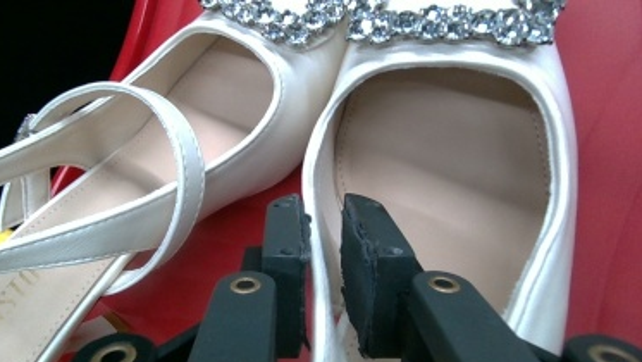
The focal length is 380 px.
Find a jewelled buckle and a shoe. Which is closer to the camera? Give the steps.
Jewelled buckle: pixel (518, 26), depth ≈ 9.3 cm
Shoe: pixel (245, 76), depth ≈ 15.7 cm
Compare the depths: 9.3 < 15.7
Closer to the camera: jewelled buckle
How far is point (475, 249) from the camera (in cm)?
12.4
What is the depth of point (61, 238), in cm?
10.1
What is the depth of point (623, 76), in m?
0.122
